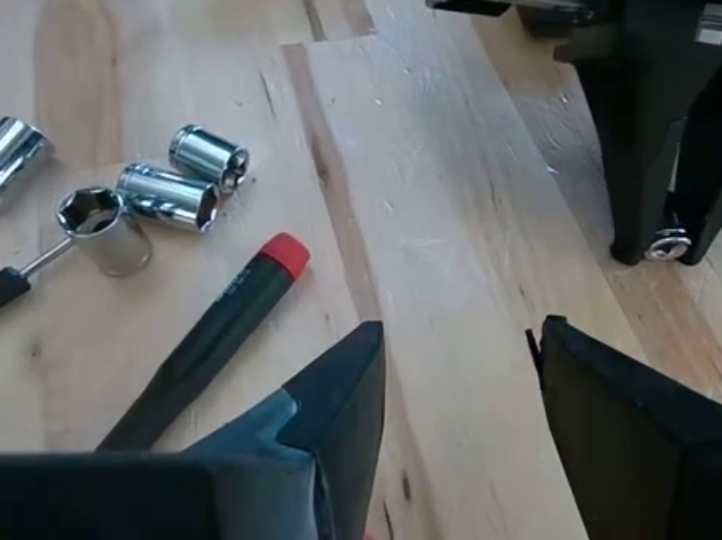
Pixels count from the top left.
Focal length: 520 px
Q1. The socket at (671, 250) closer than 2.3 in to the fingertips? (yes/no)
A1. No

